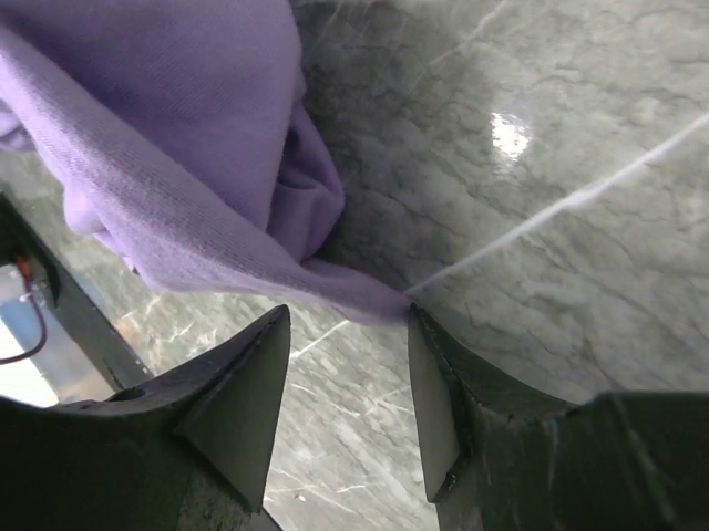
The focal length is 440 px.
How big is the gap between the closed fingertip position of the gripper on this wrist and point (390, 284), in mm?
19

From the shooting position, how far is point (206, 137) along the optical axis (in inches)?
4.16

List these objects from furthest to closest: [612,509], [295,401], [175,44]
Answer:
[295,401] > [175,44] > [612,509]

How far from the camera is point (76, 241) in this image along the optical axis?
365mm

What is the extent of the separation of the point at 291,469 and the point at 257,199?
21.4 cm

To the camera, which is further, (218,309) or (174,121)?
(218,309)

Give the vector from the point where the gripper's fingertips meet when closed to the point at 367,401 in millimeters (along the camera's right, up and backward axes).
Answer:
(7, -42, -40)

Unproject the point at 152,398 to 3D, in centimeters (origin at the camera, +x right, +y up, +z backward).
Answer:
(-3.5, -2.3, -7.2)

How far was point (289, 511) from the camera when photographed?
0.30 m

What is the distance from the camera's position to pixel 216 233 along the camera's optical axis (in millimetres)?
93

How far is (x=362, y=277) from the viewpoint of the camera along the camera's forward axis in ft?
0.44

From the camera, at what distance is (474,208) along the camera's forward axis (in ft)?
0.40

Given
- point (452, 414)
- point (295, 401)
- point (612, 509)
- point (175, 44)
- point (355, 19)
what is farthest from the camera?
point (295, 401)

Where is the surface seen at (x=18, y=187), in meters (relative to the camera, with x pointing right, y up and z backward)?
(-0.333, 0.073, -0.415)

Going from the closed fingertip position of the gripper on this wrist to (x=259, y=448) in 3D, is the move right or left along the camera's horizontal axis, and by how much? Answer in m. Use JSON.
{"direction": "left", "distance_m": 0.020}

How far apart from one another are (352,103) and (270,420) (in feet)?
0.31

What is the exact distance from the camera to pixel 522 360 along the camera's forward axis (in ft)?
0.43

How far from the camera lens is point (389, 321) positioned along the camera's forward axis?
0.15m

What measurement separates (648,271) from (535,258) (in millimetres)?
26

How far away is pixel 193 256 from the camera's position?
97mm

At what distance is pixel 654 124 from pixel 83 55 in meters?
0.12

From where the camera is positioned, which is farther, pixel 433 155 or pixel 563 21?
pixel 433 155

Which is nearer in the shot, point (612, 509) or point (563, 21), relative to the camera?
point (612, 509)

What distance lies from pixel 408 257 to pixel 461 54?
6.2cm

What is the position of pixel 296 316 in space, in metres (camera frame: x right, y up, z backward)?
(-0.030, -0.024, -0.198)

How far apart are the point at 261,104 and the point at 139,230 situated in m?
0.04

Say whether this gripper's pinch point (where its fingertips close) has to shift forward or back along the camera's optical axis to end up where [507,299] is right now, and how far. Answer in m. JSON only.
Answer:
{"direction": "back", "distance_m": 0.024}
